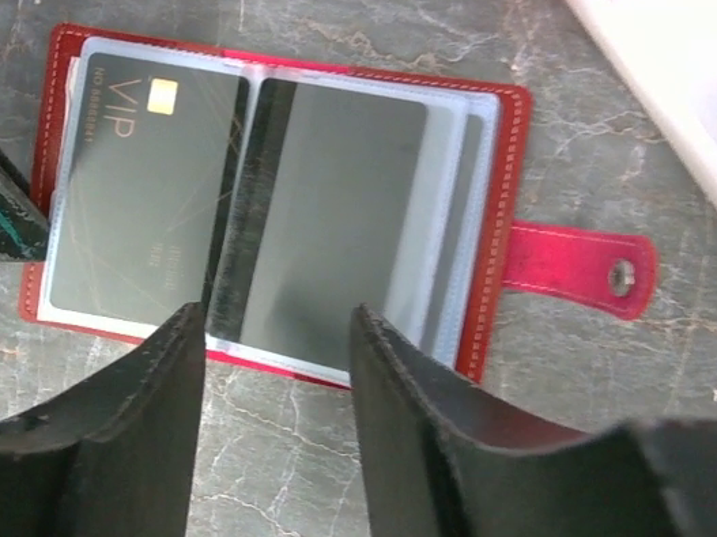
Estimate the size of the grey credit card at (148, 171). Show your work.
Physical size ≈ 8.6 cm
Edges: (124, 318), (167, 64)
Size in pixels = sqrt((167 - 124)^2 + (318 - 64)^2) = 258 px
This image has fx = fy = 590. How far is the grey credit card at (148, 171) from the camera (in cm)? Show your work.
Distance from the camera = focal length * physical size / size in pixels = 590 * 8.6 / 258 = 19.7 cm
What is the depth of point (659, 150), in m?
0.176
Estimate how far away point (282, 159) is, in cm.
18.9
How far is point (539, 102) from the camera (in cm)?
18.4
